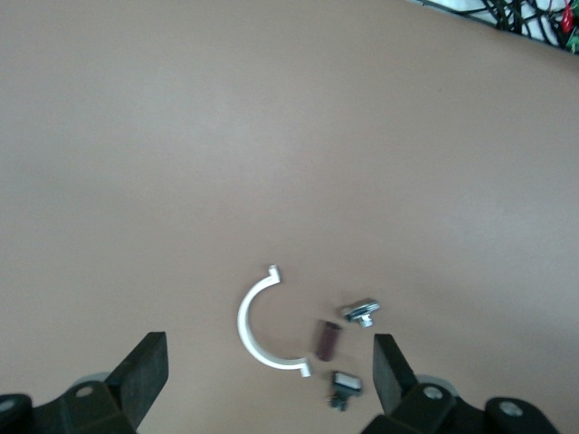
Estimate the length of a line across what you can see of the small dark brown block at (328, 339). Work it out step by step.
True span ≈ 6.5 cm
Opposite edges: (322, 360), (333, 323)
Span in the image = √((333 − 322)² + (360 − 323)²) = 39 px
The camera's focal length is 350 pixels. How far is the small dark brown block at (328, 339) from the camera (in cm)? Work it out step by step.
Depth = focal length × true span / span in the image = 350 × 6.5 / 39 = 58.3 cm
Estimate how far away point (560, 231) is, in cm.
57.4
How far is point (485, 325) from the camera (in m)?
0.595
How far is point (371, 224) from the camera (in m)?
0.594
